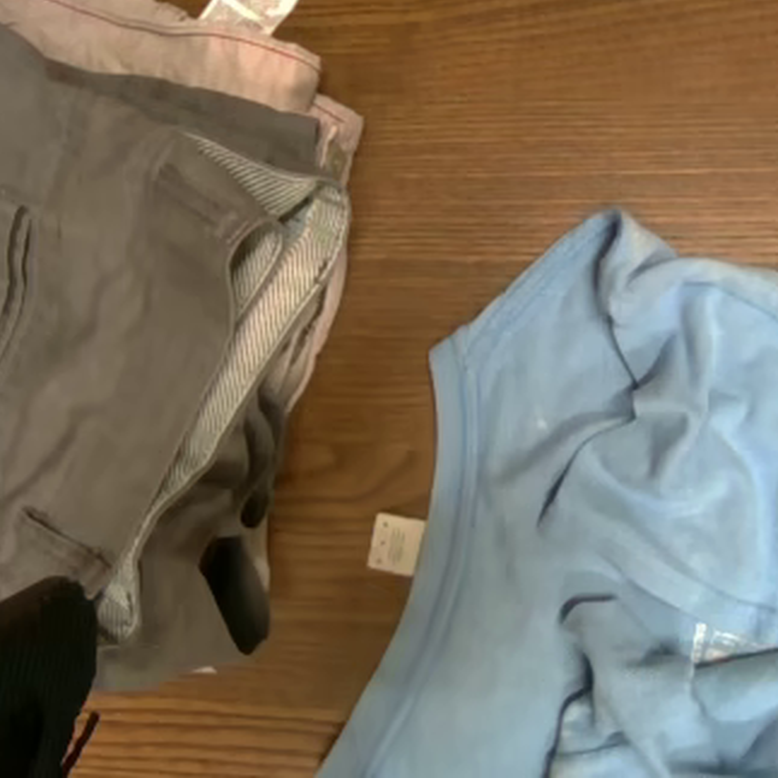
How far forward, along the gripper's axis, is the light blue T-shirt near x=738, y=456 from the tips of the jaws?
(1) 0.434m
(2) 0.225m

(2)

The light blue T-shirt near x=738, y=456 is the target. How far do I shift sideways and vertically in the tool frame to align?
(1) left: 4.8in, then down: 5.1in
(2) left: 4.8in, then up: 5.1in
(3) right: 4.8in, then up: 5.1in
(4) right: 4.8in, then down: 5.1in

(4)

